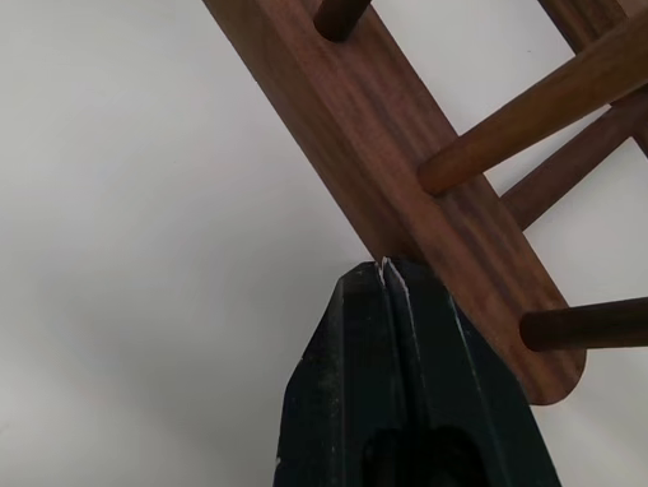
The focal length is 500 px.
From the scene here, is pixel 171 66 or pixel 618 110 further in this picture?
pixel 618 110

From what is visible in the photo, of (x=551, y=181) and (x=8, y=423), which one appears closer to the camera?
(x=8, y=423)

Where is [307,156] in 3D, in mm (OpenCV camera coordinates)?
(-4, -20, 115)

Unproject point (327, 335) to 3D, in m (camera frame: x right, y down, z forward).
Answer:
(0.001, 0.013, 0.072)

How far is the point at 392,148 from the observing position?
0.10 metres

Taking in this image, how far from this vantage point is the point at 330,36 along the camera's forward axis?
98mm

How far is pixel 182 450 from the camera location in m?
0.10

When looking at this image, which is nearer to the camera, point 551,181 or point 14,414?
point 14,414

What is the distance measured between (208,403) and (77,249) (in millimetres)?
39

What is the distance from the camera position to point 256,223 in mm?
110

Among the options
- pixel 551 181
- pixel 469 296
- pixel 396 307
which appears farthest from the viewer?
pixel 551 181

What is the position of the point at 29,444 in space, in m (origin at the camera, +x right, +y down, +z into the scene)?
(-0.051, 0.035, 0.089)

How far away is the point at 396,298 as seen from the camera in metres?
0.08

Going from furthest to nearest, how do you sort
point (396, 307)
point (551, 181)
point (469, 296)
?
1. point (551, 181)
2. point (469, 296)
3. point (396, 307)

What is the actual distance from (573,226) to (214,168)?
0.10m

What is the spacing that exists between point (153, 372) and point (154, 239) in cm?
2.6

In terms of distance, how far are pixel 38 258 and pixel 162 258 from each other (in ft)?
0.07

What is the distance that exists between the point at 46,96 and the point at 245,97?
0.133ft

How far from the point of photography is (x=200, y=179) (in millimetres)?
107

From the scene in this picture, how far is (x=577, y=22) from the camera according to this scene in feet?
0.51

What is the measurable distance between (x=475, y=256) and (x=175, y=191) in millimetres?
64

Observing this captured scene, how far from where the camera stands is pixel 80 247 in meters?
0.10

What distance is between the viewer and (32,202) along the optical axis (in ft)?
0.31
